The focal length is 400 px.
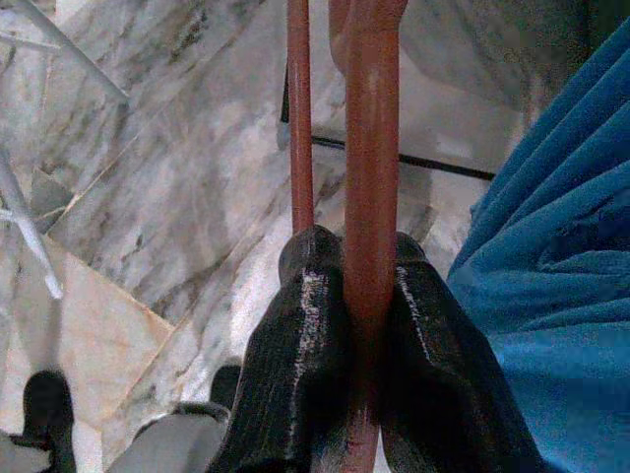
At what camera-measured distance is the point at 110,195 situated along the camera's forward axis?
755mm

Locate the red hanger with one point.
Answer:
[372,148]

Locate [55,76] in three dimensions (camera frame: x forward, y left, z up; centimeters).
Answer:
(80.2, 53.3, 31.7)

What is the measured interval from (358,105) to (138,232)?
763 mm

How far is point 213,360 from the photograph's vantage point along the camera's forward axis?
0.70m

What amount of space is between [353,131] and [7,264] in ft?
2.79

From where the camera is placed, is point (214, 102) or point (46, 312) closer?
point (46, 312)

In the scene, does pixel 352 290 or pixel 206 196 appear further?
pixel 206 196

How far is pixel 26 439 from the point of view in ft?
1.97

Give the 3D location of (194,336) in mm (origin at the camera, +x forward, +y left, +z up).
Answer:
(709, 220, -185)

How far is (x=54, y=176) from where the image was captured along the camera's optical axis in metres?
0.75

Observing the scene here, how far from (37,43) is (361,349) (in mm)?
804

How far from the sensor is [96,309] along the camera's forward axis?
2.303ft

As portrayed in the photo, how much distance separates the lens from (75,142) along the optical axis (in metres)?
0.77

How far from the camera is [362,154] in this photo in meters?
0.06

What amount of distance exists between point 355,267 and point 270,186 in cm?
74.5

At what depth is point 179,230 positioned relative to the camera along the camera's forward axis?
2.471 ft

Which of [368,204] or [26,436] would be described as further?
[26,436]
